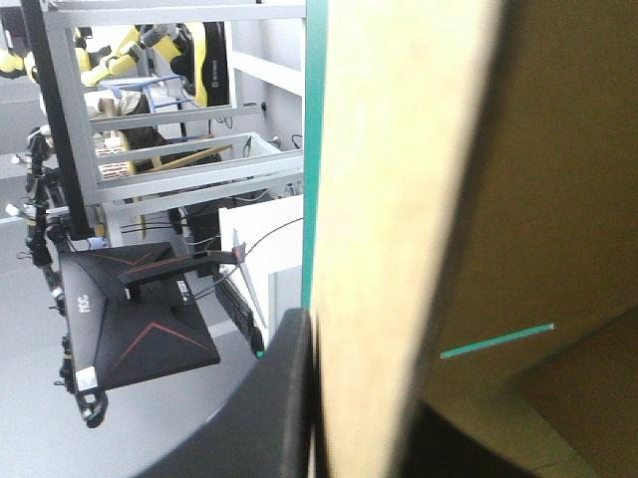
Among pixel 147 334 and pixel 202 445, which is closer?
pixel 202 445

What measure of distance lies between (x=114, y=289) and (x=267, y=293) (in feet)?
2.775

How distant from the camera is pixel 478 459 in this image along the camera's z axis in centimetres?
6.1

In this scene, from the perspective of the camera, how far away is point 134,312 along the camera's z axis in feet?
5.998

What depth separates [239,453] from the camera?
0.063 metres

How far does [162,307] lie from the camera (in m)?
1.867

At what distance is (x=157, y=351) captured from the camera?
5.380 feet

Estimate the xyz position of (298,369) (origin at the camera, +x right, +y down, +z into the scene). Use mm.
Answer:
(-3, 28, 88)

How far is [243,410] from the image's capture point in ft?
0.248

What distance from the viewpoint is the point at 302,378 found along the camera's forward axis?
0.087m

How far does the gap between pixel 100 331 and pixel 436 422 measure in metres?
1.863

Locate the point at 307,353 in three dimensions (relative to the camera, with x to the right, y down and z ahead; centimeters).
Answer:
(-0.2, 2.7, 9.7)

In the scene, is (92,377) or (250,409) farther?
(92,377)

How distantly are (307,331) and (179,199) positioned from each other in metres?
2.912

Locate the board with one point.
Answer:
(399, 199)

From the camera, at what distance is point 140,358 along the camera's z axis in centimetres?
160.7

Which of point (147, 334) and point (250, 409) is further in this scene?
point (147, 334)

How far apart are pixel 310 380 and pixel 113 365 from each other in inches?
65.62
